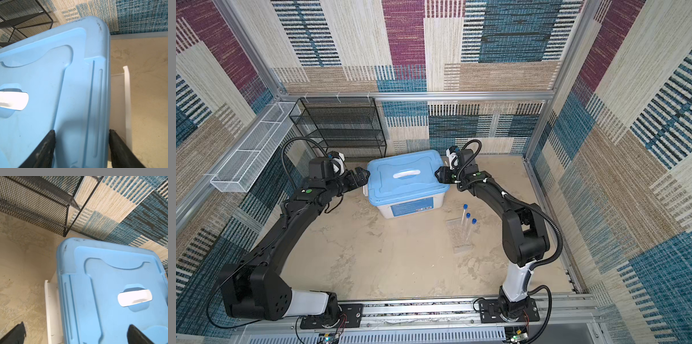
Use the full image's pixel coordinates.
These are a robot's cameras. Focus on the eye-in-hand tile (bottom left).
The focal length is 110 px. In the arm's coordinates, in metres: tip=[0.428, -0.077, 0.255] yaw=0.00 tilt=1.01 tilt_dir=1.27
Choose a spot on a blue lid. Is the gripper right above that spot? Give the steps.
Blue lid: pixel (94, 301)
Spot straight below the gripper: (51, 330)
Error right in the image: about 0.062 m
Error up in the image: about 0.040 m
Image right, in the arm's axes = (cos(yaw), sin(yaw)) = (cos(0.00), sin(0.00)) = (1.000, 0.000)
Image up, in the arm's axes = (-sin(yaw), cos(yaw)) = (0.000, 1.000)
Move = error right * image right + error up * image up = 0.062 * (1.000, 0.000) + 0.040 * (0.000, 1.000) = (0.062, 0.040) m
Target = tip + move = (0.428, -0.077) + (0.062, 0.040) = (0.490, -0.037) m
Distance to move = sqrt(0.062^2 + 0.040^2) = 0.074 m
Lined up (within 0.02 m)? 0.074 >= 0.02, so no
